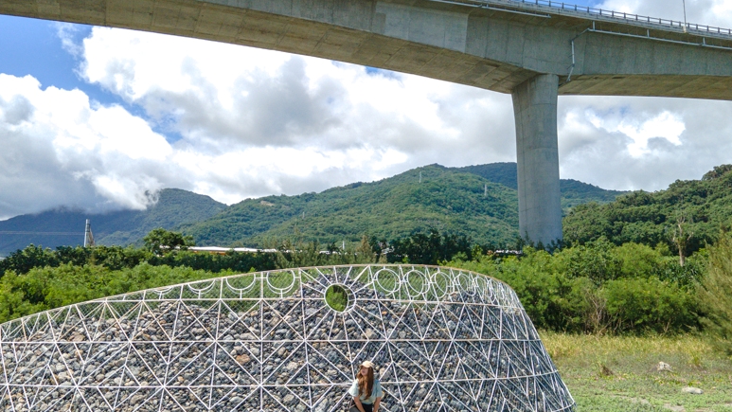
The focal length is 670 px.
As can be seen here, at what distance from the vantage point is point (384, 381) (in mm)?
9856

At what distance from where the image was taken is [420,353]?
1031cm

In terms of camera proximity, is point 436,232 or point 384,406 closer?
point 384,406

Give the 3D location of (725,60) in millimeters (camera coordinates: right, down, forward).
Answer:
(20635, -8363, 37600)

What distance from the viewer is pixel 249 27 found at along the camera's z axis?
31299 mm

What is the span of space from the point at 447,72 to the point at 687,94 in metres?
16.0

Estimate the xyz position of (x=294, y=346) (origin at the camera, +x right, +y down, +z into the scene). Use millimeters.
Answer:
(-1031, 2038, 9778)

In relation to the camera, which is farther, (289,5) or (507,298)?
(289,5)

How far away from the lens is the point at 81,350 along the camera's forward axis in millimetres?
9960

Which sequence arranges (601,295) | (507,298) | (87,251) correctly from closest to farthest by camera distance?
1. (507,298)
2. (601,295)
3. (87,251)

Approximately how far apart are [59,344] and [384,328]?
4889 mm

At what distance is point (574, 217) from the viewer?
63144mm

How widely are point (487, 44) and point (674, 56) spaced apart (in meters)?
11.5

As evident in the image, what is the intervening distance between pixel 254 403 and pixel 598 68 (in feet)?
106

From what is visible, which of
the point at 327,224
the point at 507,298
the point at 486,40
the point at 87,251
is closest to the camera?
the point at 507,298

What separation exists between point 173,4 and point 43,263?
1748 centimetres

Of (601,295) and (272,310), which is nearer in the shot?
(272,310)

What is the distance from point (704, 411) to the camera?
1301cm

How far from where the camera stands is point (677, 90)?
39.5 meters

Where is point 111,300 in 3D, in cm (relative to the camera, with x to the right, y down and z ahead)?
(-387, 144, 1028)

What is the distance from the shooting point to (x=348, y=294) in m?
10.5

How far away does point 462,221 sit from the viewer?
73671 millimetres

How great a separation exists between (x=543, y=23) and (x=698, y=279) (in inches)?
595
